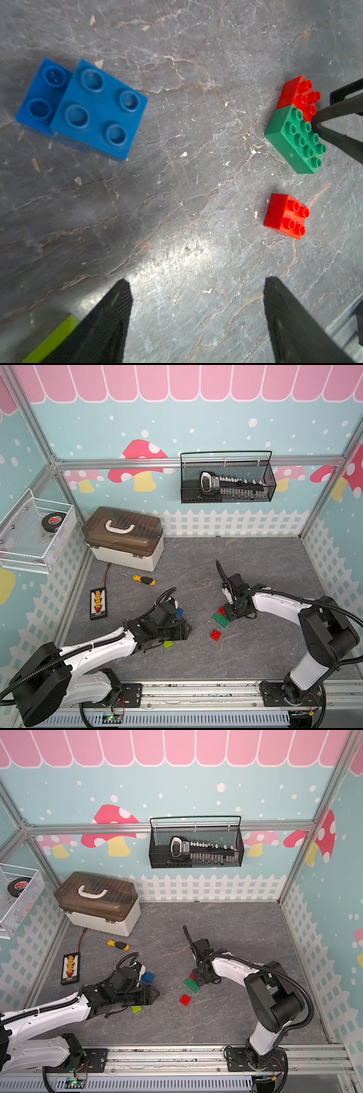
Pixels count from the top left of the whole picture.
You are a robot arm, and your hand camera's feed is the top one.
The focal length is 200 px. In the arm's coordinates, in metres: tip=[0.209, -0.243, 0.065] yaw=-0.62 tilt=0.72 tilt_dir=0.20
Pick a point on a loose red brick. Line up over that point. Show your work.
Loose red brick: pixel (285, 215)
Where the gripper would land: (155, 257)
Error right in the image: about 0.113 m
Error up in the image: about 0.021 m
Image right, in the arm's axes = (cos(yaw), sin(yaw)) = (cos(-0.62), sin(-0.62)) = (0.814, -0.581)
Image up, in the arm's axes = (-sin(yaw), cos(yaw)) = (0.581, 0.814)
Move = error right * image right + error up * image up = 0.113 * (0.814, -0.581) + 0.021 * (0.581, 0.814) = (0.104, -0.049) m
Goal = tip + move = (0.209, -0.243) + (0.104, -0.049) = (0.313, -0.292) m
Distance to move = sqrt(0.104^2 + (-0.049)^2) = 0.115 m
Lined up to begin with (within 0.02 m)? 0.115 >= 0.02, so no
